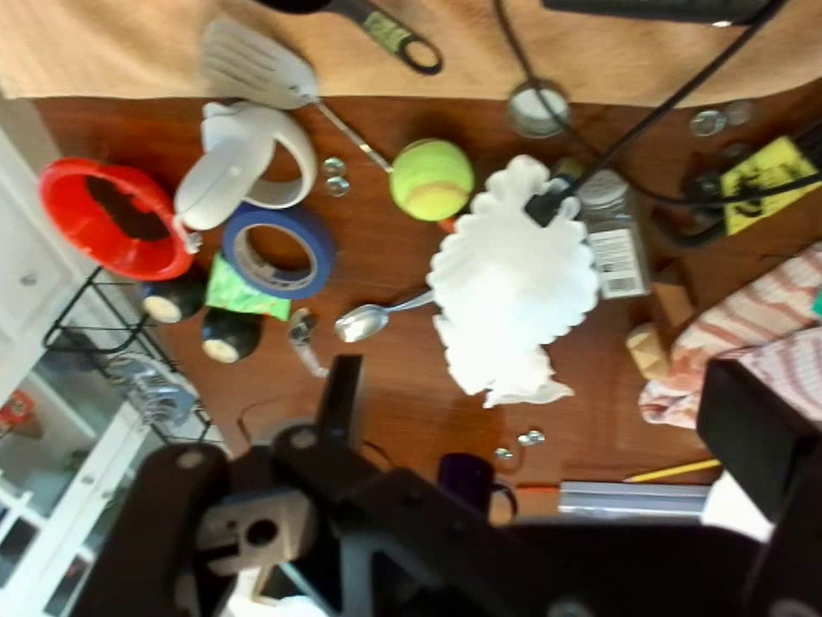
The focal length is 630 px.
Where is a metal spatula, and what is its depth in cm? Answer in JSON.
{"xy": [256, 71], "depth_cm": 47.7}
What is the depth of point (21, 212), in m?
1.657
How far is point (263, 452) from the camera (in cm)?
11.7
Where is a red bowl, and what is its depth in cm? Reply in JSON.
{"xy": [145, 260], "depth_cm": 63.7}
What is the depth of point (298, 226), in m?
0.578
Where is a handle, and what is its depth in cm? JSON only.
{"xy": [419, 54], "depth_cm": 44.8}
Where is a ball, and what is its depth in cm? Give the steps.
Location: (431, 165)
Edge pixels: (390, 179), (473, 179)
Size in pixels = 473 − 390 = 83 px
Real size ≈ 6.4 cm
Depth = focal length × real size / size in pixels = 630 × 6.4 / 83 = 48.6 cm
